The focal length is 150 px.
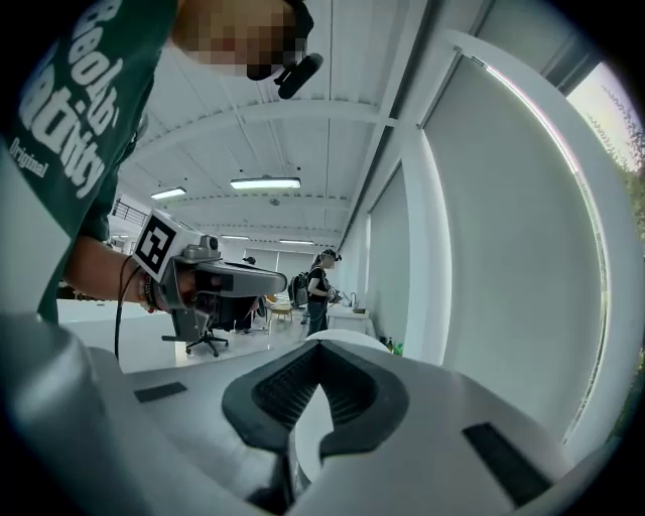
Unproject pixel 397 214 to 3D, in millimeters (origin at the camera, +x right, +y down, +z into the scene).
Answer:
(758, -503, 1449)

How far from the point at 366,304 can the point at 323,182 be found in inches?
75.82

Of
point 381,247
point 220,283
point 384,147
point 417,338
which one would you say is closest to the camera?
point 220,283

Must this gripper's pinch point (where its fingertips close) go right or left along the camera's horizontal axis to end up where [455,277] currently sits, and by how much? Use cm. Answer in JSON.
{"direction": "right", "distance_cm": 73.9}

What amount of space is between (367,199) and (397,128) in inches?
43.64

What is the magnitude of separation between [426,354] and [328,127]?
206.3 cm

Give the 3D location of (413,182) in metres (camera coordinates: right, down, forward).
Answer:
(0.641, -0.572, 0.930)

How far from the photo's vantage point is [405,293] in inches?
47.28

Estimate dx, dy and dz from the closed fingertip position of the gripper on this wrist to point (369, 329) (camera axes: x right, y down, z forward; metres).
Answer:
(0.495, 0.658, 1.431)

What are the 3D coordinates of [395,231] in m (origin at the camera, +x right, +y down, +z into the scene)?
(0.735, -0.325, 1.472)

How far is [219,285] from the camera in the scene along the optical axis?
0.137 metres

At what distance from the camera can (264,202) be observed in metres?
2.492

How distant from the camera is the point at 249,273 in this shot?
0.152 metres

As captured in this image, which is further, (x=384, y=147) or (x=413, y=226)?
(x=384, y=147)

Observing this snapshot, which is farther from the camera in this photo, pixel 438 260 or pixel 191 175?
pixel 191 175

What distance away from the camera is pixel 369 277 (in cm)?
212.7

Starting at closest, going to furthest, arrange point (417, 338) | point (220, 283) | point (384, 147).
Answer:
point (220, 283) → point (417, 338) → point (384, 147)

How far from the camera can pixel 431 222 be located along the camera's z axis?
79.9cm

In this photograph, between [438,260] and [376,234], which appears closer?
[438,260]

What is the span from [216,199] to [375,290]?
10.594 feet

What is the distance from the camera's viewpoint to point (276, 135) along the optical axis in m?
1.370

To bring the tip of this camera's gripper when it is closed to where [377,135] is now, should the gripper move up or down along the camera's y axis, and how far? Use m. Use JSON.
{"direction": "up", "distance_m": 1.276}

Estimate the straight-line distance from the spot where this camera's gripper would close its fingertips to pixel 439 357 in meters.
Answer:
1.008

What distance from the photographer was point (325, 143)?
1.480m

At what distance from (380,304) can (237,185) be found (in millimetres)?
2400

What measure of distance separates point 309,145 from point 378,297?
196.6cm

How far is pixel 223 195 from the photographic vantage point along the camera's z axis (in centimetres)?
243.4
